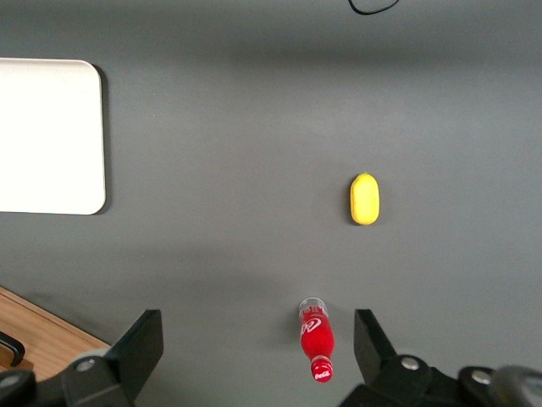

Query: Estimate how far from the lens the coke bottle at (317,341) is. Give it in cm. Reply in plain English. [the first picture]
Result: It's 48.1 cm away.
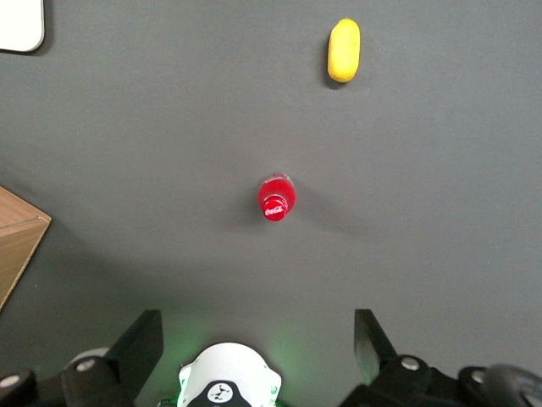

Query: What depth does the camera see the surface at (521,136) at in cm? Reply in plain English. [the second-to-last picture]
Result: Around 56.5 cm.
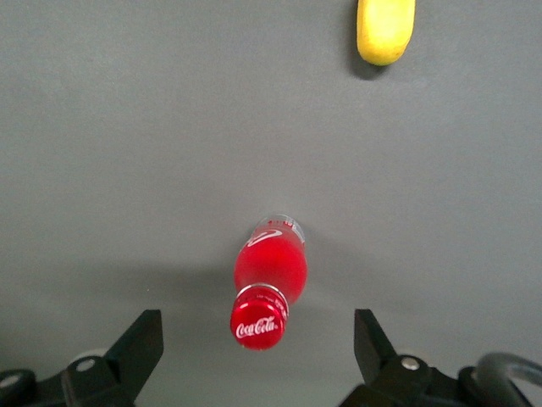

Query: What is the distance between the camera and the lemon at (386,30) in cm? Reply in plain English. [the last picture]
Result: I'd say 27.0 cm.
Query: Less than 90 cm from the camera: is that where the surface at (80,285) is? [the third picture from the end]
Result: yes
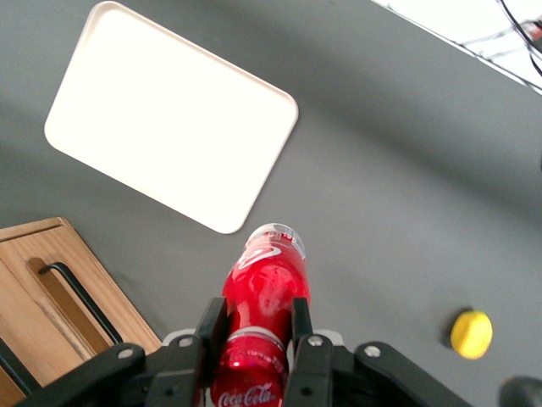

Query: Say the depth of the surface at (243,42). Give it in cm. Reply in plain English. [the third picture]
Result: It's about 31.8 cm away.
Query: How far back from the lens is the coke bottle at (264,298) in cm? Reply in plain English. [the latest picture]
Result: Around 15.3 cm.
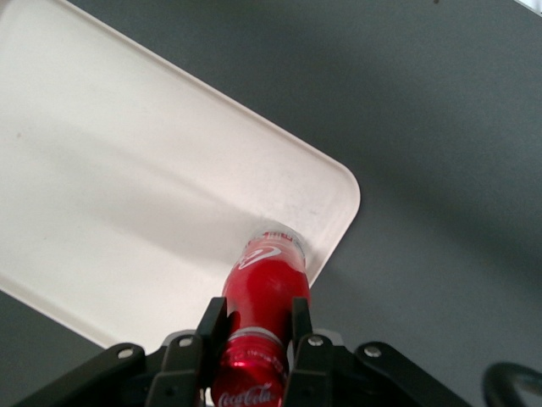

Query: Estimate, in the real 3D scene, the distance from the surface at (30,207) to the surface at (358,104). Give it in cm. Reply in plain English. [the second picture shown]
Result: 57.3 cm or so.
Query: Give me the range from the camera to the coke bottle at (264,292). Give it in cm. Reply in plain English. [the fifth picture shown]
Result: Depth: 15.7 cm.
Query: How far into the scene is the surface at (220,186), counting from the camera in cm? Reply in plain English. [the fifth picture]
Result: The surface at (220,186) sits about 30.5 cm away.
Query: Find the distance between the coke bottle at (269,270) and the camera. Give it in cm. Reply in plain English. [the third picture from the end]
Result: 19.4 cm from the camera.
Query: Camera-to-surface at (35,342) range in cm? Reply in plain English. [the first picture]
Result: 55.2 cm from the camera.
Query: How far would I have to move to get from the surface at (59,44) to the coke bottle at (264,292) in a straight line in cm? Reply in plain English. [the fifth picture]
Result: It comes to 30.1 cm.
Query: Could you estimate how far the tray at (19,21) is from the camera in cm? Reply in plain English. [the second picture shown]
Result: 49.8 cm, roughly.
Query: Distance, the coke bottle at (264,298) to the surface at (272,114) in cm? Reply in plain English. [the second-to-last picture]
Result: Straight line: 45.2 cm.
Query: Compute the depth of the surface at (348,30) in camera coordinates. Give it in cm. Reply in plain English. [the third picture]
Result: It's roughly 31.3 cm from the lens.
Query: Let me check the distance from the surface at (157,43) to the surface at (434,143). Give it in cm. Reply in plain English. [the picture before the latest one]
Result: Close to 50.5 cm.
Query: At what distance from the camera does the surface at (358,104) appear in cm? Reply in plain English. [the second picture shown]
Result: The depth is 52.5 cm.
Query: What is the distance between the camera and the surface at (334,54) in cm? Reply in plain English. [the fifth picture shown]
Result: That's 29.2 cm.
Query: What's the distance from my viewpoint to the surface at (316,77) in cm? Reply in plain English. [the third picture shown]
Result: That's 31.9 cm.
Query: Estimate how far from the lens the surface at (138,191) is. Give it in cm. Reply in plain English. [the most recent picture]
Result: Roughly 30.6 cm from the viewpoint.
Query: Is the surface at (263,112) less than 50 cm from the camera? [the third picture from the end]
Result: yes
